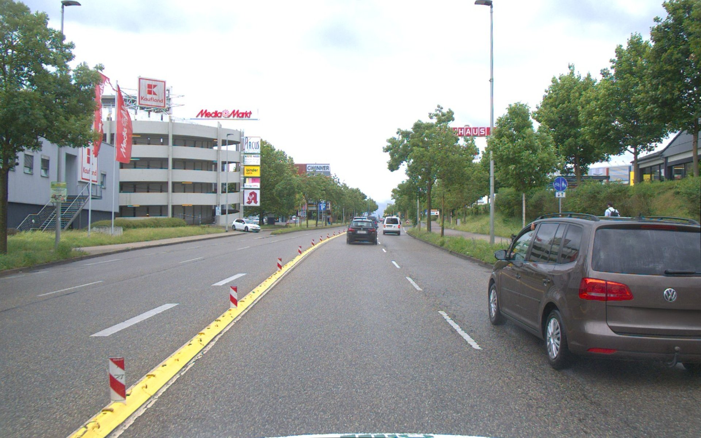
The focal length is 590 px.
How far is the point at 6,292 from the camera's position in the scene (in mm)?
13144

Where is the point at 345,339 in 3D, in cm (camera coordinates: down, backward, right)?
(153, -757, -13)

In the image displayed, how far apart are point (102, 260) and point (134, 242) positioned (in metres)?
15.1

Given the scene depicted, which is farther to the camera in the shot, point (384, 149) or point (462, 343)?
point (384, 149)

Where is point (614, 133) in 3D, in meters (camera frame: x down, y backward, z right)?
(-5.08, -38.48, 16.84)

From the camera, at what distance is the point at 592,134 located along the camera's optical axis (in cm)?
3978

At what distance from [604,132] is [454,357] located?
36.9 meters

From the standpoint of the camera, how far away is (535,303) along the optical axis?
694cm

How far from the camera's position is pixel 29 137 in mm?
21576

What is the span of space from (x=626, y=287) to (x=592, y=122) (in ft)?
125

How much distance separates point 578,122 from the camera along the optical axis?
47220mm

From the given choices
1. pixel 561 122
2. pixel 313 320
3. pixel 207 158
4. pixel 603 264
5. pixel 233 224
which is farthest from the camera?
pixel 207 158

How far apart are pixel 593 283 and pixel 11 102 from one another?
1964 centimetres

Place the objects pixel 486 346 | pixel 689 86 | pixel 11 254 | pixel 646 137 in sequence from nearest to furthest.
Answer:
1. pixel 486 346
2. pixel 11 254
3. pixel 689 86
4. pixel 646 137

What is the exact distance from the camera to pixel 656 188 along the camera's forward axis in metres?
35.4

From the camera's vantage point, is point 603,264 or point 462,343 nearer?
point 603,264

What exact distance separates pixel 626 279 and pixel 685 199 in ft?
74.2

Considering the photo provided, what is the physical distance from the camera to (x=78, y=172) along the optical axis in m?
56.5

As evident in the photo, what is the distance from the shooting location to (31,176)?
47728 millimetres

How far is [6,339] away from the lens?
306 inches

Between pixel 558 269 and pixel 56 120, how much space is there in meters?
19.0

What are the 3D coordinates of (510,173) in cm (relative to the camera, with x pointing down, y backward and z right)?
(-141, -2053, 537)

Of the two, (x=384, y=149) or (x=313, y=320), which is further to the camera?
(x=384, y=149)
